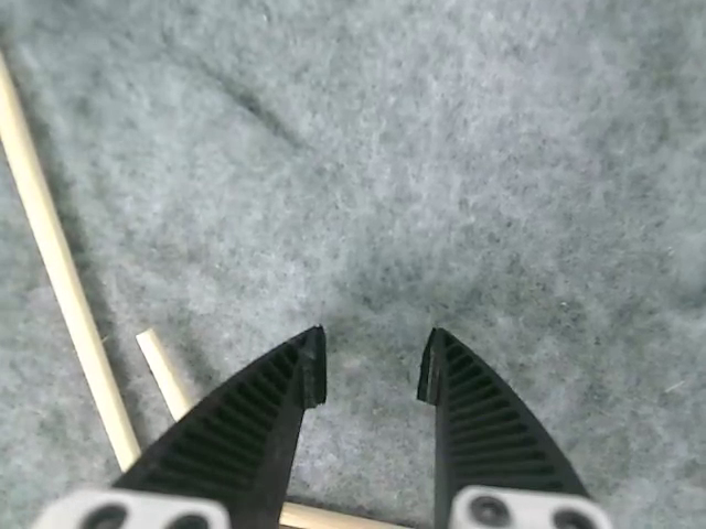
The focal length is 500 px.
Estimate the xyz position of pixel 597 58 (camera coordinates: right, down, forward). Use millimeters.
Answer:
(58, -47, 117)

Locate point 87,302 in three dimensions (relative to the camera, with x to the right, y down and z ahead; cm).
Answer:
(-6.6, 1.1, 12.6)

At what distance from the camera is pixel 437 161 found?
0.12 m

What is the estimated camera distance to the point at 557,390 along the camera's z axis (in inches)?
5.35

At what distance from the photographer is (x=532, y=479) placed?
8.6 cm

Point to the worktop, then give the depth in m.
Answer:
(496, 165), 0.122 m

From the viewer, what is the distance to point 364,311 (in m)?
0.13

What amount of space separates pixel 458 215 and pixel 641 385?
0.07 meters

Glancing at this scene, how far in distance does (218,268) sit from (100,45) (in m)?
0.06

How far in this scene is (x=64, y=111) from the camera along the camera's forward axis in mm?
116

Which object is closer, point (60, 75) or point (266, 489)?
point (266, 489)

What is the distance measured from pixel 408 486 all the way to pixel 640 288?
0.270 feet

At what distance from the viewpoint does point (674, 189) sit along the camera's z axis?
0.409ft

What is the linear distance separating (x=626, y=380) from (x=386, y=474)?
70 mm

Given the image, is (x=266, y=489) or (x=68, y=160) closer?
(x=266, y=489)

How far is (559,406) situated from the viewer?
0.14 metres

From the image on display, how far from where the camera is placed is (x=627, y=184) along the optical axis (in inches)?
4.88

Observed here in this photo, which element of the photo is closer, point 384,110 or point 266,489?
point 266,489
